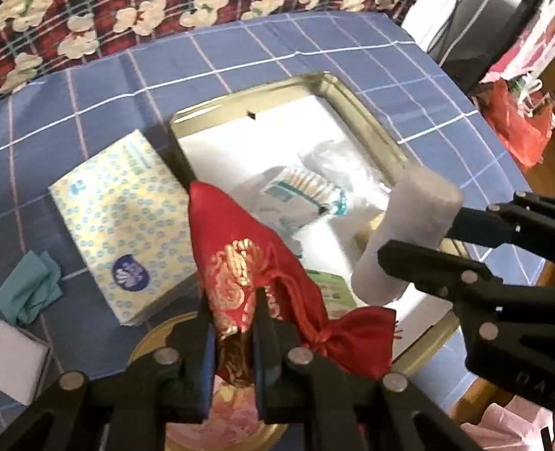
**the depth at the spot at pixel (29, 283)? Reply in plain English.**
Measured from the camera, the spot at pixel (29, 283) is 7.5 inches away.

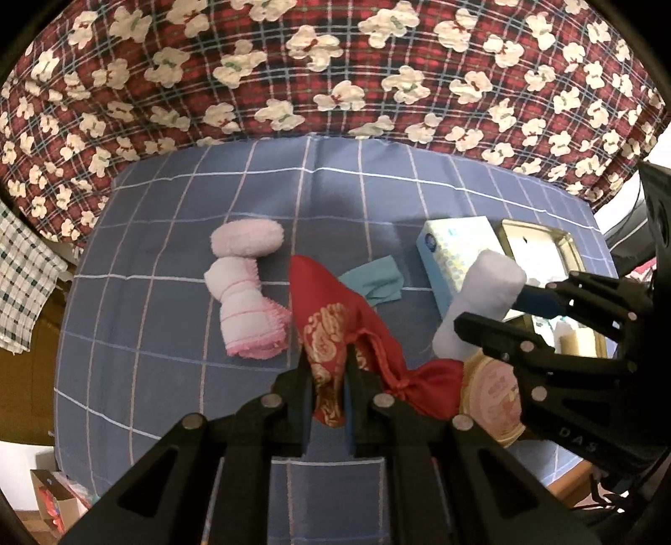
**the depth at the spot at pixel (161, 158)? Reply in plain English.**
Measured from the camera, the spot at pixel (161, 158) is 14.4 inches away.

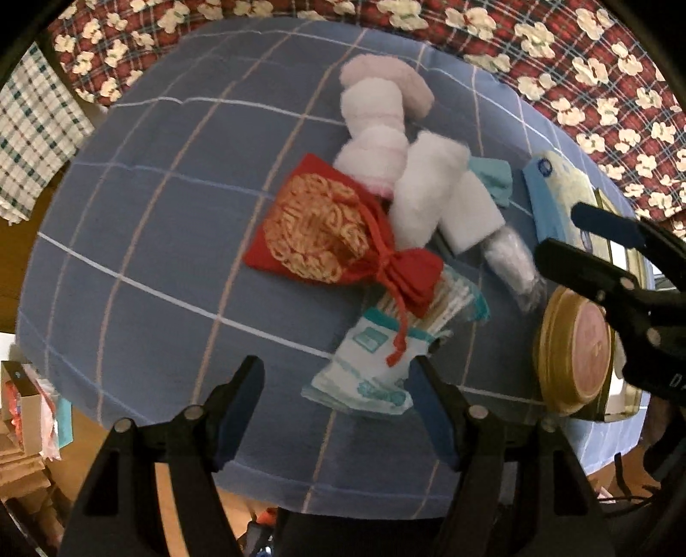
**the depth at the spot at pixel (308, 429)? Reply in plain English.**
Measured from the camera, the spot at pixel (308, 429) is 6.0 inches away.

